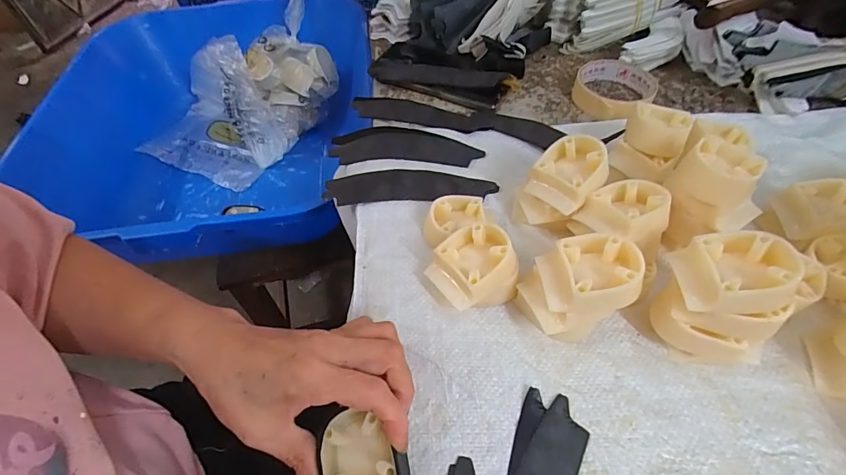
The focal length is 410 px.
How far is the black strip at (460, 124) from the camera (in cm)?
44.1
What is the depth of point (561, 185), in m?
0.314
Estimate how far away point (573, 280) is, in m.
0.259
